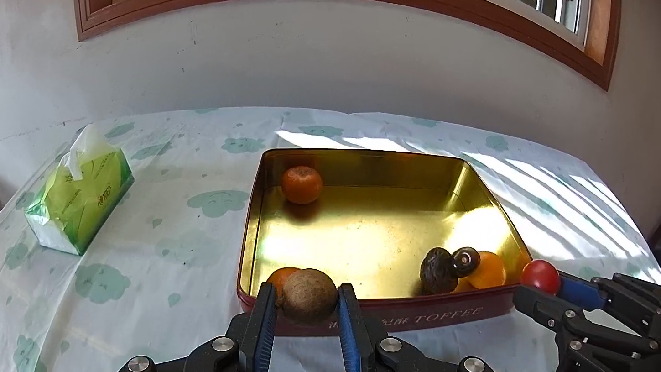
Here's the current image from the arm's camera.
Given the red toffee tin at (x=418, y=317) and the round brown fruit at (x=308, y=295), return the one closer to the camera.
round brown fruit
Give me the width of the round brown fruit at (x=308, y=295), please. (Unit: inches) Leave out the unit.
0.9
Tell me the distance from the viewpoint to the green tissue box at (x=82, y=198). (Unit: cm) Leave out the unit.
23.2
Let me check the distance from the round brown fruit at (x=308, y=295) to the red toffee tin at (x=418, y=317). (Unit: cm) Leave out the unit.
10.9
